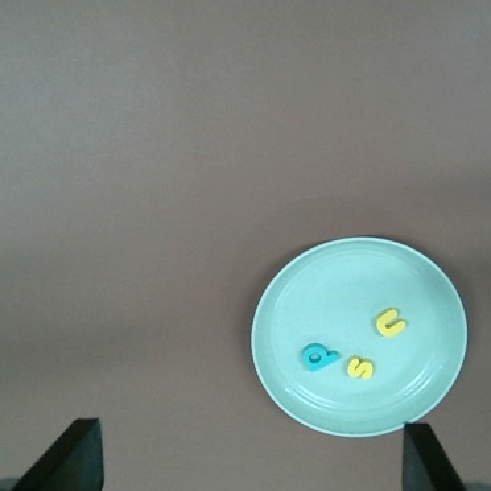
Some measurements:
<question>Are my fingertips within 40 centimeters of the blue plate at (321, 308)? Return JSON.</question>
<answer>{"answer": true}</answer>
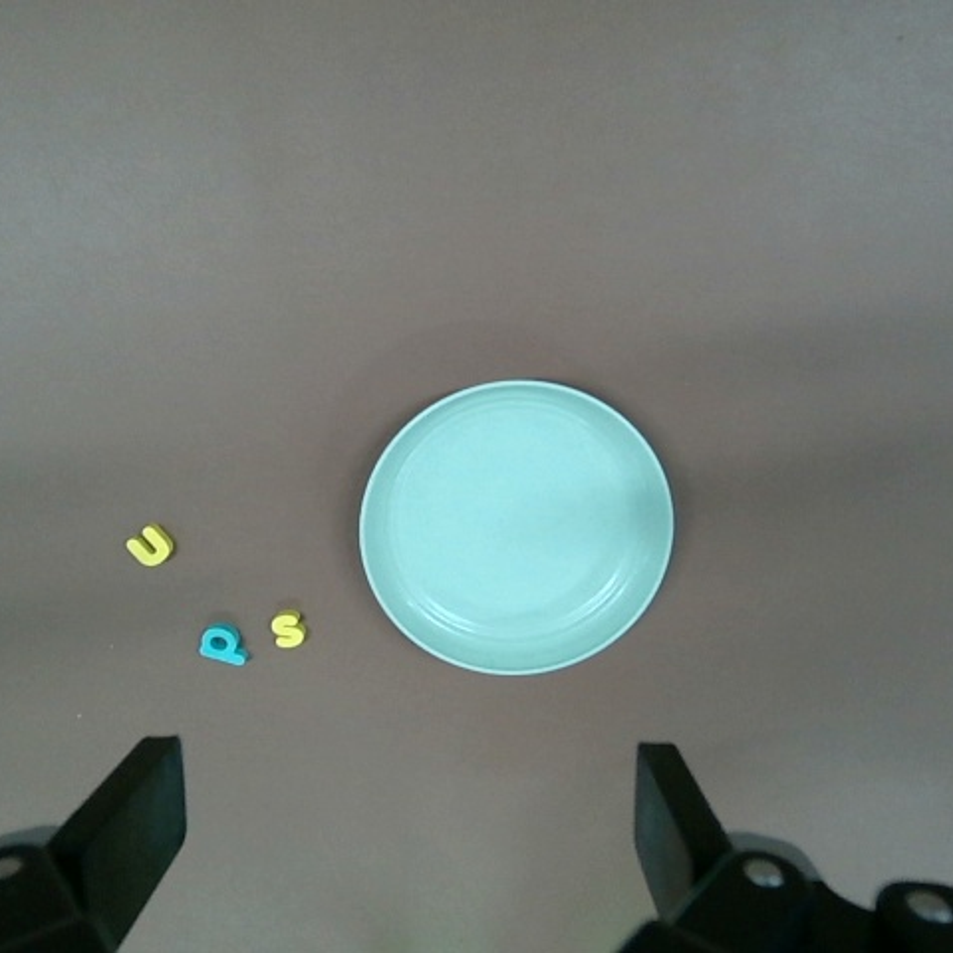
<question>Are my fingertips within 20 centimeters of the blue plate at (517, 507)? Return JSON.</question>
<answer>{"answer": false}</answer>
